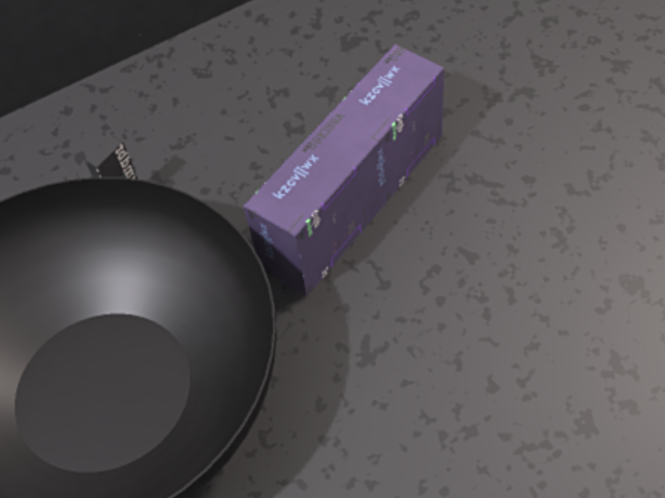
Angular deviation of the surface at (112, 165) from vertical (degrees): 1 deg
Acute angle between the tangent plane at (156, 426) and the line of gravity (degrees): 90 deg
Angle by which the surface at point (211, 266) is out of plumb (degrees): 47 deg
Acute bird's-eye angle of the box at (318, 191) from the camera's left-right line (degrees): 54 deg
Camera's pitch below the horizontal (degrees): 57 deg
